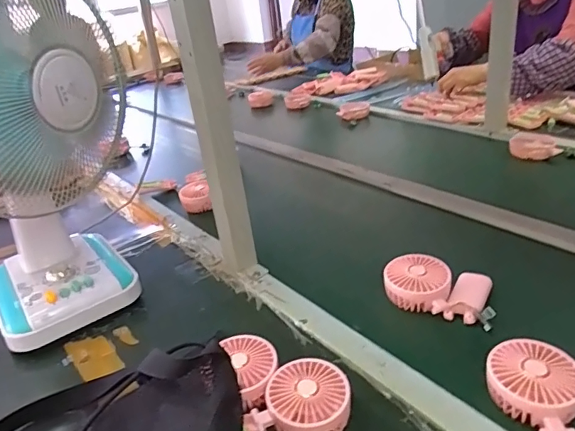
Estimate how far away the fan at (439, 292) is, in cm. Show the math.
Edge pixels: (382, 274), (488, 300)
True size ~ 15.1 cm
Size in the image = sqrt((488 - 382)**2 + (300 - 274)**2) = 109 px
Focal length ~ 460 px
Depth = focal length * true size / size in the image = 460 * 15.1 / 109 = 63.7 cm
